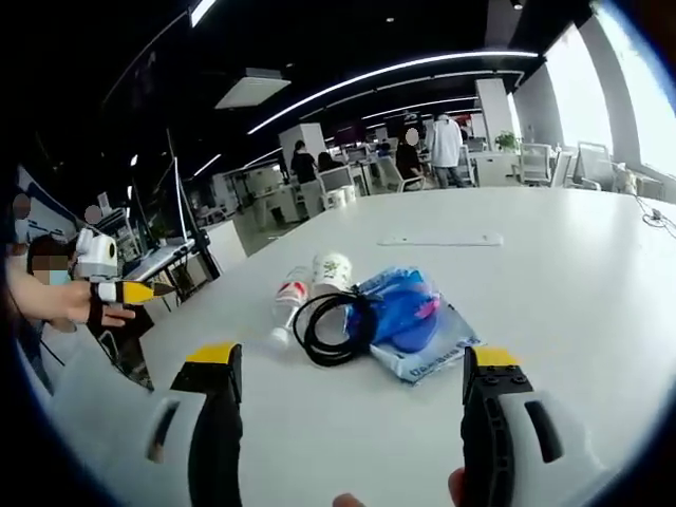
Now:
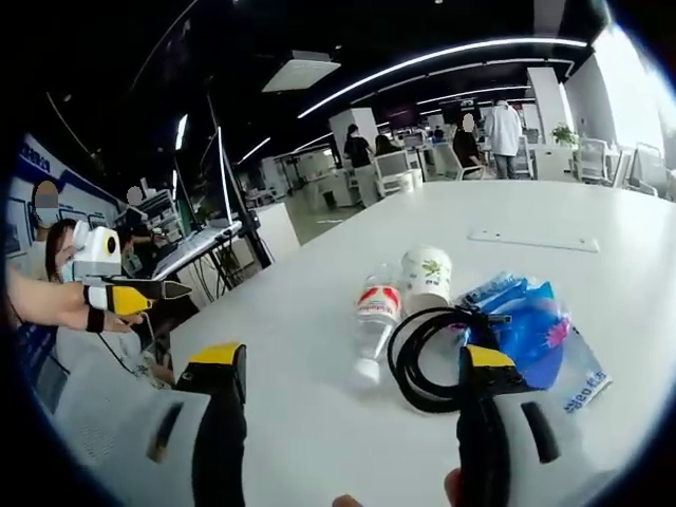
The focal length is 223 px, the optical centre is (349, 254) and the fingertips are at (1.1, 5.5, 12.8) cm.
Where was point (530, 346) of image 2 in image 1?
[404, 320]
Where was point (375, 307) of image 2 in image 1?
[286, 295]
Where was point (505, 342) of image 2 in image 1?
[383, 317]
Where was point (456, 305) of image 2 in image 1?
[344, 291]
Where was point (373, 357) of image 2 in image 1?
[284, 327]
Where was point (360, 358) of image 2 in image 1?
[274, 328]
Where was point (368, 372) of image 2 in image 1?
[279, 336]
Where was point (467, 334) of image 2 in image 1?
[349, 311]
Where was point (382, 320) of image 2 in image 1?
[290, 303]
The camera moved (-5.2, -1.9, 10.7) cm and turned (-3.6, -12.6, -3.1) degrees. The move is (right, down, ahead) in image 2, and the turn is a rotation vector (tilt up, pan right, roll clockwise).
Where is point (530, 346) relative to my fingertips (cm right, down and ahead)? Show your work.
Same point in image 1: (404, 320)
Lens distortion: too large to triangulate
Estimated depth ≈ 14.6 cm
Right of the camera ≈ 17.3 cm
Down from the camera ≈ 8.8 cm
From the fingertips = (right, down, depth) - fingertips = (17.3, 8.8, 14.6) - (1.1, 5.5, 12.8) = (16.2, 3.3, 1.8) cm
Is that point where the fingertips would close? no
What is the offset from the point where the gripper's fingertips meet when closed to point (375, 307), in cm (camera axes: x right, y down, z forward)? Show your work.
Same point in image 1: (286, 295)
Lens distortion: too large to triangulate
Estimated depth ≈ 23.3 cm
Right of the camera ≈ 2.8 cm
Down from the camera ≈ 5.7 cm
From the fingertips = (right, down, depth) - fingertips = (2.8, 5.7, 23.3) - (1.1, 5.5, 12.8) = (1.7, 0.2, 10.5) cm
Is that point where the fingertips would close? no
